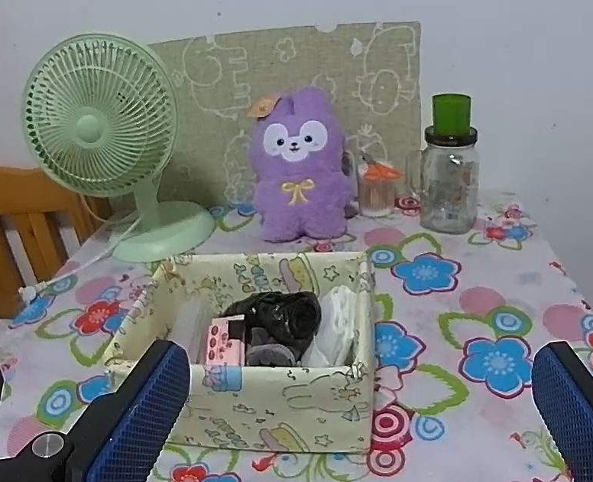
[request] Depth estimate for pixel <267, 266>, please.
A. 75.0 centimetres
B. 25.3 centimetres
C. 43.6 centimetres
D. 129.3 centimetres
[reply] C.
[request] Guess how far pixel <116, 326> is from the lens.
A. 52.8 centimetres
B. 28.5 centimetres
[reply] A.
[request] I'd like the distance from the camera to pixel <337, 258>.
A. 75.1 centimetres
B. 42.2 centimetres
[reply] B.
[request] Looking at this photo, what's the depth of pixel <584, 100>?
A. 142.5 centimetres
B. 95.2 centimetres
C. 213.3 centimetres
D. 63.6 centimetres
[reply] D.
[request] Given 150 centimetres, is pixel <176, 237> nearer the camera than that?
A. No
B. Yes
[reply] B.
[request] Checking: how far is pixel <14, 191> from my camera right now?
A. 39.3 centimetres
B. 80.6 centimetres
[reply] B.
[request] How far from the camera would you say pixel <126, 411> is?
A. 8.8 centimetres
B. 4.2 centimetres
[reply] A.
